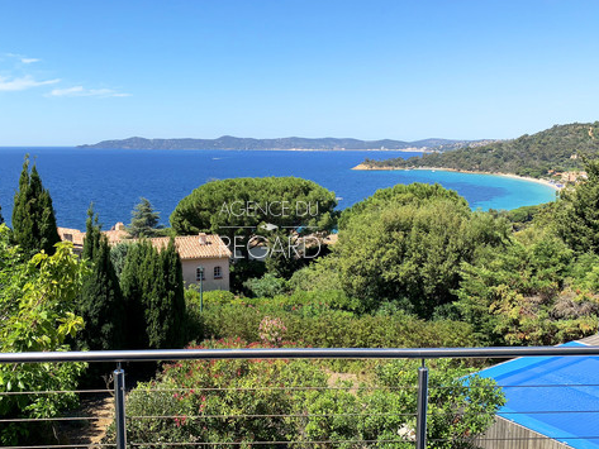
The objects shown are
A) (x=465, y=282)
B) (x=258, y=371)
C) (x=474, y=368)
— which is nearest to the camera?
(x=258, y=371)

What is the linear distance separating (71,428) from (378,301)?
12699 millimetres

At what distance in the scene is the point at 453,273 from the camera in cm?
1812

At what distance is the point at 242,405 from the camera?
6.05 metres

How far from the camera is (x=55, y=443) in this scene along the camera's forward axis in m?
7.12

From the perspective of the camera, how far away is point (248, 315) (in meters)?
14.2

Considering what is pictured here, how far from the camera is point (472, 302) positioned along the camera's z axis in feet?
48.5

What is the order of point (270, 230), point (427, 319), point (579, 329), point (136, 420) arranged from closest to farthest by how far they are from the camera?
point (136, 420), point (579, 329), point (427, 319), point (270, 230)

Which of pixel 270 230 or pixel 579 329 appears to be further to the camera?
pixel 270 230

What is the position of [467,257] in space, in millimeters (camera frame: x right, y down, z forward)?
(6265, 1236, 18431)

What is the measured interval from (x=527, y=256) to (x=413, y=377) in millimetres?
10501

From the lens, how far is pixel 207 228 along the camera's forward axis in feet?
102

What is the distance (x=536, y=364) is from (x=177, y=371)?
7.07 m

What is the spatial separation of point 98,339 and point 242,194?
2126 centimetres

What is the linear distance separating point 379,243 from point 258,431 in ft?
43.2

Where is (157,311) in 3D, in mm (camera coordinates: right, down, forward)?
(-3450, 2126, 11514)

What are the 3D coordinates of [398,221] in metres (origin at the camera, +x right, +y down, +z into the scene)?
(3.81, -0.09, 19.01)

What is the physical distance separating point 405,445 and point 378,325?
9.68m

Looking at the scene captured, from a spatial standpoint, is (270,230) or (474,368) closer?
(474,368)

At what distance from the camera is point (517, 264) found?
14.2 meters

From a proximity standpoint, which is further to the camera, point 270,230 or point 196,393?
point 270,230

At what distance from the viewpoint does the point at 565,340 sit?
12.4 meters

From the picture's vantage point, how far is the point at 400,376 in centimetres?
526
